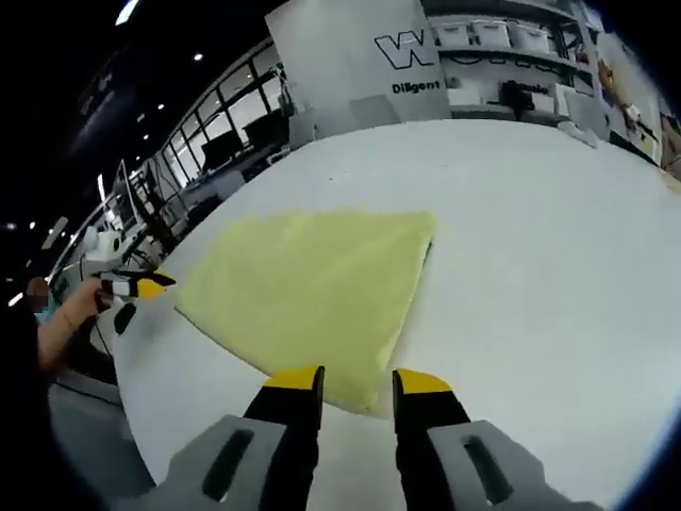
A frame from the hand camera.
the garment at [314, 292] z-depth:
21 cm
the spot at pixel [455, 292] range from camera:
17 cm
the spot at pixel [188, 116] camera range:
321 cm
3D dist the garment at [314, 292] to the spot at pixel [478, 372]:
16 cm
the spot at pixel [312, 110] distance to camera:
166 cm
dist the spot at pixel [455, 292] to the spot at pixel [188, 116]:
600 cm
